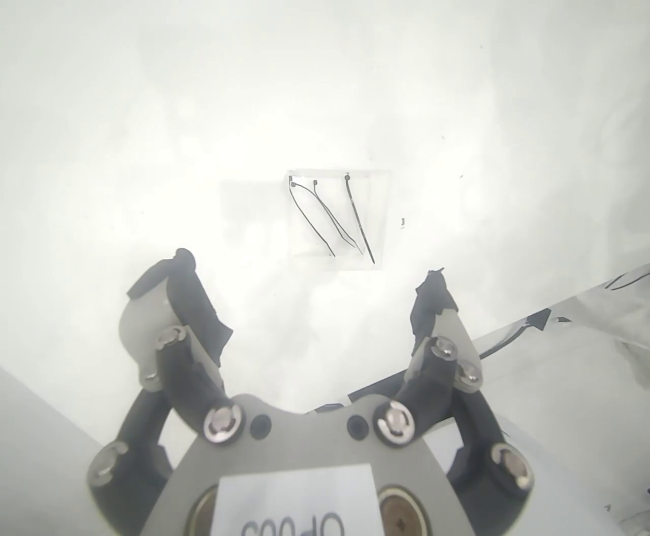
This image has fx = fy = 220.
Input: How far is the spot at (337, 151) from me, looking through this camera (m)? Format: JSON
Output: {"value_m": 0.226}
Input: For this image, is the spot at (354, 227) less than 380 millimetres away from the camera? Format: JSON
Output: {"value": true}
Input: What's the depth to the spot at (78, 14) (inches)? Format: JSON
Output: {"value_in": 6.8}
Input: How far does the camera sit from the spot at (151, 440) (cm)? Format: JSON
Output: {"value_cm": 7.2}
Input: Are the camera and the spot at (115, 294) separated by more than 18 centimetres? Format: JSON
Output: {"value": true}
